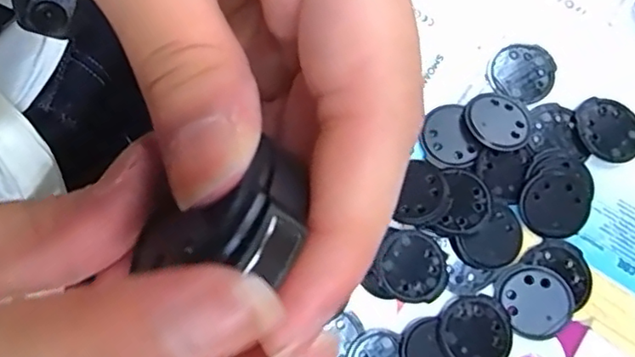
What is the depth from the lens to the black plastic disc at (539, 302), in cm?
24.1
